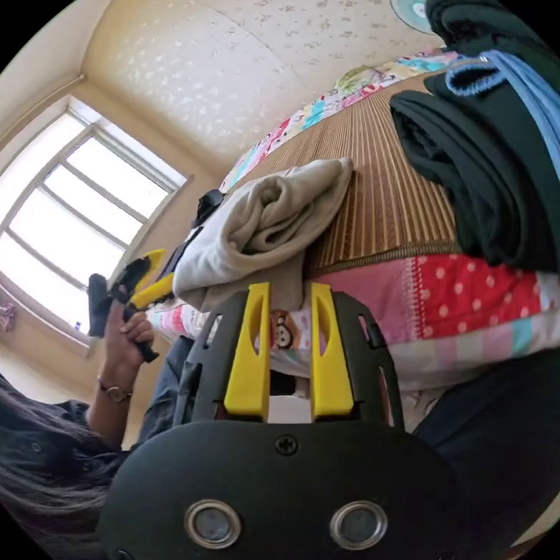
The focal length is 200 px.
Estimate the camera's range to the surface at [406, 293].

17.4 cm.

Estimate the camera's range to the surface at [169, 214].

189.6 cm.

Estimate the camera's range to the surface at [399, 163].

25.6 cm.

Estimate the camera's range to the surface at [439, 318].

14.6 cm.

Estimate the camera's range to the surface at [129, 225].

180.1 cm.

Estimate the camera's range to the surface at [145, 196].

193.3 cm.

